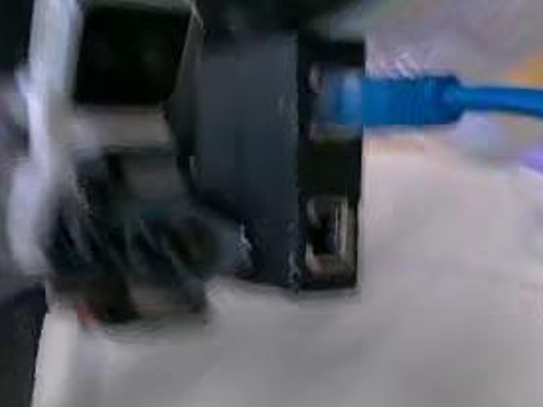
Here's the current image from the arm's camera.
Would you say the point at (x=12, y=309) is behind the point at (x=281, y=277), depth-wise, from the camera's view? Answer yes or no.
no
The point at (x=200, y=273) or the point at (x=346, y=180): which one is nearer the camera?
the point at (x=346, y=180)
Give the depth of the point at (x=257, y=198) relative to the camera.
about 20.9 centimetres
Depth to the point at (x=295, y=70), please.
about 18.5 centimetres
